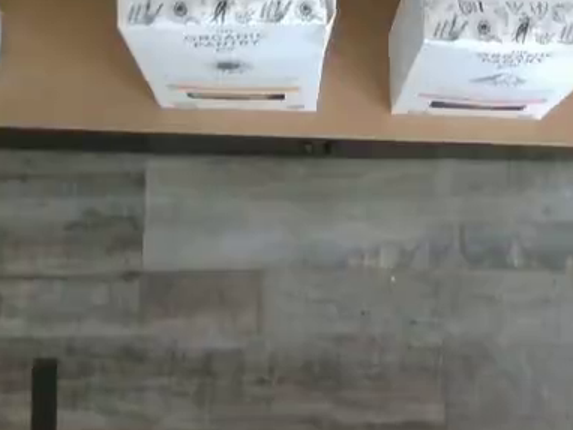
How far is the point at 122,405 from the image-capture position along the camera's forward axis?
73.2cm

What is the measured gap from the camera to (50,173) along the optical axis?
0.763 metres

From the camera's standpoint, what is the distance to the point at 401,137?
0.697 m

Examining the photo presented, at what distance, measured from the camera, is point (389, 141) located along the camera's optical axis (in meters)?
0.717

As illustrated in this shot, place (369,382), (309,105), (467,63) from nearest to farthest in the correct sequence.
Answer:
1. (467,63)
2. (309,105)
3. (369,382)

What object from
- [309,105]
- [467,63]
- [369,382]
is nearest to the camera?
[467,63]

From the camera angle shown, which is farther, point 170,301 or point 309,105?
point 170,301

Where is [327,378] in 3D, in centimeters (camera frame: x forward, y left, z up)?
(73.4, -3.3, -13.2)

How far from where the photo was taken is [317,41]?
54.5cm

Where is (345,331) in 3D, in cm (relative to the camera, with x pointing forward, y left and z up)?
(74.0, -4.8, -9.6)

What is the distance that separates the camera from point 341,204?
2.487 feet

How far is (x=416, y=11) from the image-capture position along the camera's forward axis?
0.553m

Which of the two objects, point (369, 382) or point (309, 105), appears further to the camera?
point (369, 382)

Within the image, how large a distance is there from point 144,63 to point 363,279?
0.269 meters

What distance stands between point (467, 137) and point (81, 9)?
12.32 inches

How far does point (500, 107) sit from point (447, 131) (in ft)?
0.174

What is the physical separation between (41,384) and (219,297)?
0.499 feet

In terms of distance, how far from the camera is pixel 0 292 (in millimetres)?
746

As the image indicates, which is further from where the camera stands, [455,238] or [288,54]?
[455,238]

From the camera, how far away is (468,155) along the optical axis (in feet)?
2.494

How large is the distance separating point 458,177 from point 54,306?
347mm

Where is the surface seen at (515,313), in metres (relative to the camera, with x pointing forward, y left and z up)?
(0.741, -0.190, -0.082)

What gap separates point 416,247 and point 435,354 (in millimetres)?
89
